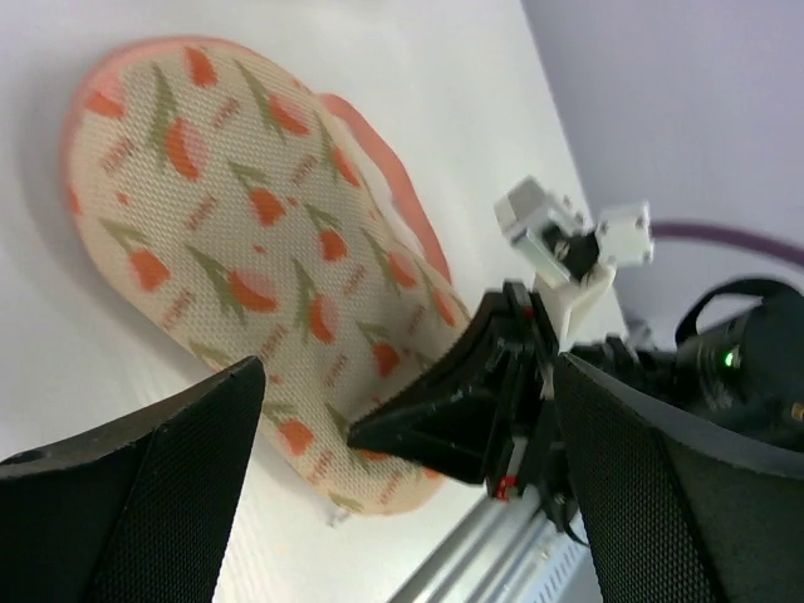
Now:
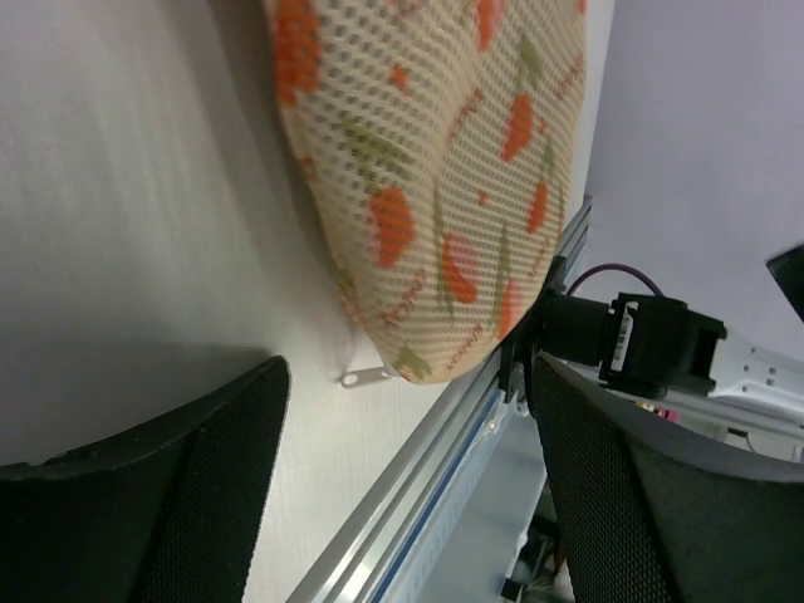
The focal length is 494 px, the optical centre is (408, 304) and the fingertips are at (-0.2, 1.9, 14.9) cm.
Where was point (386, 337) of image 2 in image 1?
[317, 489]
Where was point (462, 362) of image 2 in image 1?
[398, 498]
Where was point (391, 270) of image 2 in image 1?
[302, 455]
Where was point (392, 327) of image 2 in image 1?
[316, 483]
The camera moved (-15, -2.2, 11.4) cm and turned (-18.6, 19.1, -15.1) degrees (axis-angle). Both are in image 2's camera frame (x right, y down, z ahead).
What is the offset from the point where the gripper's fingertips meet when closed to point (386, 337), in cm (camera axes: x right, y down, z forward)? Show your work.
Match in image 1: (317, 489)
Lens distortion: small
Corrected for the turn = (317, 489) rotated by (18.6, -19.1, 15.1) degrees = (111, 279)
Disparity in x = 111 − 386 = -275 px
Pixels from centre = 111 − 408 = -297 px
Depth = (focal length × move right − pixels from centre × move ahead) / disparity = (494 × (-15) − (-297) × 11.4) / (-275) = (-7410 − (-3385.8)) / (-275) = -4024.2 / (-275) = 14.6 cm
Right of the camera = (x − centre x) × depth / focal length = (386 − 408) × 14.6 / 494 = -0.7 cm
Down from the camera = (y − centre y) × depth / focal length = (337 − 304) × 14.6 / 494 = 1.0 cm
Offset = (right, down, depth) − fingertips = (-0.7, 1.0, 14.6) − (-0.2, 1.9, 14.9) = (-0.5, -0.9, -0.3) cm
Between the fingers? yes
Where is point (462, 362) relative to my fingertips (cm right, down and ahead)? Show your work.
Match in image 1: (398, 498)
Lens distortion: small
Corrected for the turn = (398, 498) rotated by (18.6, -19.1, 15.1) degrees = (202, 305)
Disparity in x = 202 − 462 = -260 px
Pixels from centre = 202 − 408 = -206 px
Depth = (focal length × move right − pixels from centre × move ahead) / disparity = (494 × (-15) − (-206) × 11.4) / (-260) = (-7410 − (-2348.4)) / (-260) = -5061.6 / (-260) = 19.5 cm
Right of the camera = (x − centre x) × depth / focal length = (462 − 408) × 19.5 / 494 = 2.1 cm
Down from the camera = (y − centre y) × depth / focal length = (362 − 304) × 19.5 / 494 = 2.3 cm
Offset = (right, down, depth) − fingertips = (2.1, 2.3, 19.5) − (-0.2, 1.9, 14.9) = (2.3, 0.4, 4.6) cm
Between the fingers? no
